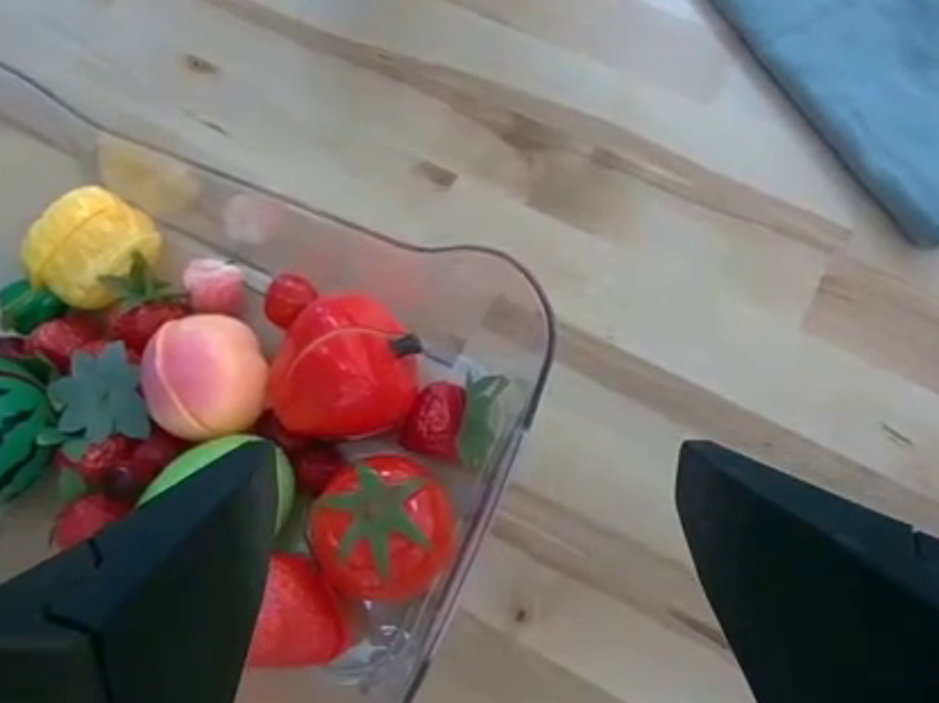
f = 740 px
Quick one: in the image, is the yellow fruit at pixel (91,232) right of the tomato at pixel (382,515) or left of it?
Left
quick one: does the yellow fruit at pixel (91,232) move right or left to get to the red strawberry at pixel (302,624)?
Right
Toward the tomato at pixel (382,515) in the image: is the yellow fruit at pixel (91,232) moved up or down?
Down
In the image, should the yellow fruit at pixel (91,232) move up or down to reach the red strawberry at pixel (302,624)?
Down
